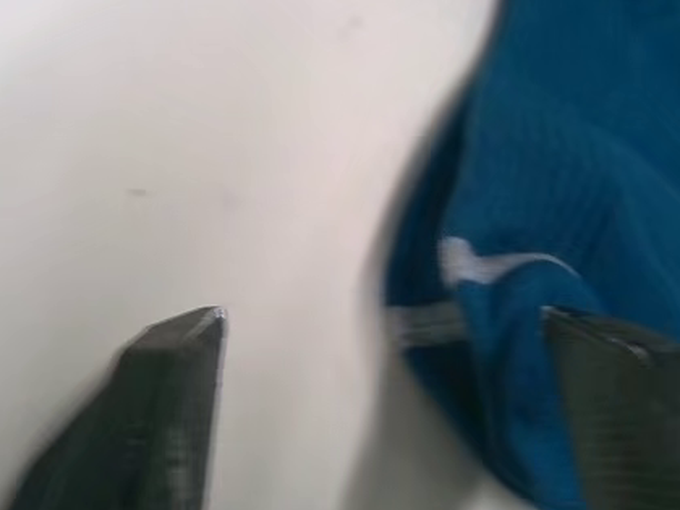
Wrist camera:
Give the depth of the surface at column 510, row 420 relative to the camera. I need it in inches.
3.8
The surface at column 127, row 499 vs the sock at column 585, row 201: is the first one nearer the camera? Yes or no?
yes
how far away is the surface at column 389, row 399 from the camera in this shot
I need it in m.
0.118
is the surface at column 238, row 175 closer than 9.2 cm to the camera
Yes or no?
no
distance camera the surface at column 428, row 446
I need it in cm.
11.7
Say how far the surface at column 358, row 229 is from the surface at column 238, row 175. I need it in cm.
2.7
